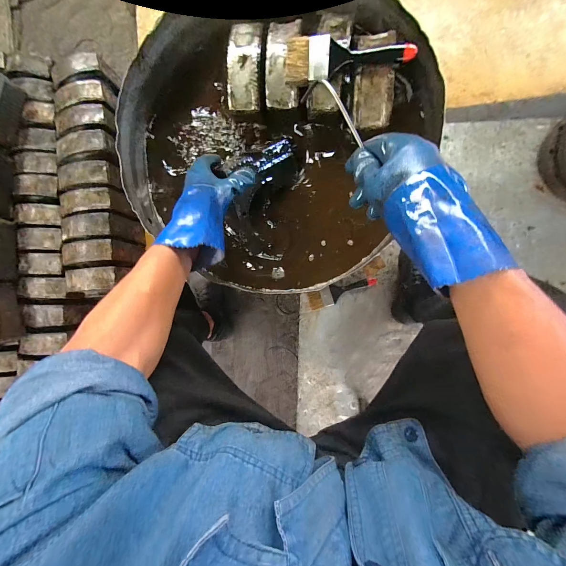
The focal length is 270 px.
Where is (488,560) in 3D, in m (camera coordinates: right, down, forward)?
(0.148, 0.200, 0.196)

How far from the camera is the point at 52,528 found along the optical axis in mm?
158

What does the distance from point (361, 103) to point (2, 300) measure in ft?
3.491

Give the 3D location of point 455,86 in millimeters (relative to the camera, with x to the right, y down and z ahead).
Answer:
(561, -640, 885)

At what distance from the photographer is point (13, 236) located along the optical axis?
818 millimetres

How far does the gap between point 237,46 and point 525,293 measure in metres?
0.580

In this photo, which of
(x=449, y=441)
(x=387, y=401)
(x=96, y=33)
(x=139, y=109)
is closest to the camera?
(x=449, y=441)

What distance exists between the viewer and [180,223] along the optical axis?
378mm

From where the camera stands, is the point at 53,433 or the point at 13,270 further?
the point at 13,270

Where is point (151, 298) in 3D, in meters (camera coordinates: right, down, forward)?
(-0.161, 0.018, 0.334)

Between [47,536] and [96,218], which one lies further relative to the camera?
[96,218]

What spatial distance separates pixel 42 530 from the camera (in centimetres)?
15.6

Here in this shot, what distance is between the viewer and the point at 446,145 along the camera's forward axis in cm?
82.0

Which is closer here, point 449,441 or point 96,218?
point 449,441

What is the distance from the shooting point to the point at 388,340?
2.694ft

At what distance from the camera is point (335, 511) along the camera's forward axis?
0.211m

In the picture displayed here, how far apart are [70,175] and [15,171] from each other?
190 millimetres

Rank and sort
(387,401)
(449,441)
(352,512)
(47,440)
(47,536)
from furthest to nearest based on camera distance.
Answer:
(387,401) > (449,441) > (352,512) > (47,440) > (47,536)

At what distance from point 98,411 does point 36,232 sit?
2.831 ft

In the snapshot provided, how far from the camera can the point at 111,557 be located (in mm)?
158

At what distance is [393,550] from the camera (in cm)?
19.0

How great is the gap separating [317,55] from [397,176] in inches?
13.07

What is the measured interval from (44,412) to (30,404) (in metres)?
0.019
